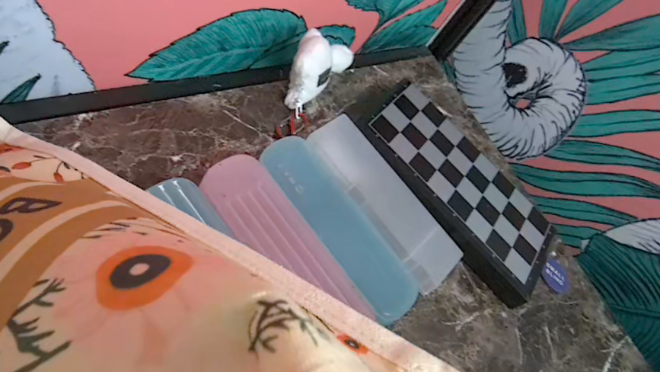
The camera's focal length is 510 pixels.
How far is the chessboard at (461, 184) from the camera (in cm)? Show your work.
Real span ≈ 27.9 cm
Edge pixels: (393, 97), (537, 281)
Span in pixels = √((537 - 393)² + (281 - 97)²) = 234 px
Depth = focal length × real span / span in pixels = 510 × 27.9 / 234 = 60.8 cm
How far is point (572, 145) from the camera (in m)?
0.76
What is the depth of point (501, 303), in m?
0.62
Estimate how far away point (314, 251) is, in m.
0.51
